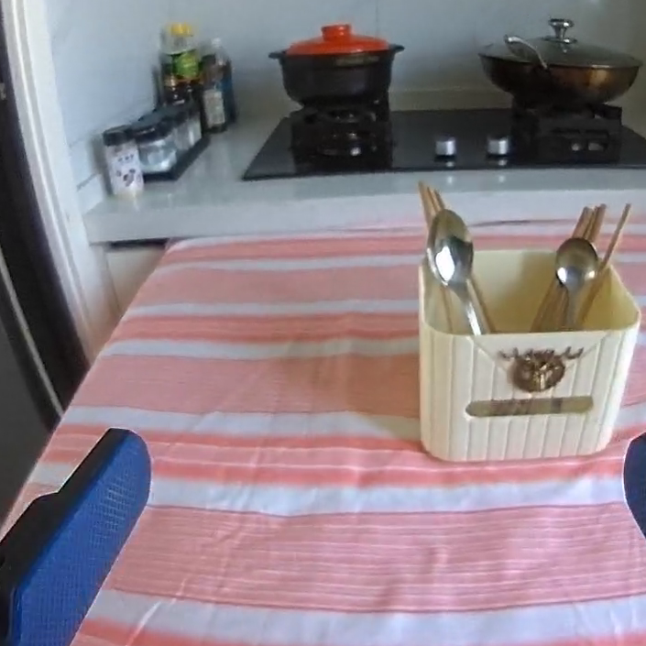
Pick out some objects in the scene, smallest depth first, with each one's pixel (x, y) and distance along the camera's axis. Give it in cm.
1. cream plastic utensil holder: [503, 395]; 39.1 cm
2. metal spoon: [576, 260]; 44.2 cm
3. metal spoon: [450, 250]; 44.5 cm
4. spice jar: [125, 174]; 82.5 cm
5. spice jar: [155, 135]; 87.4 cm
6. black pot with orange lid: [341, 65]; 93.1 cm
7. spice jar: [184, 116]; 98.9 cm

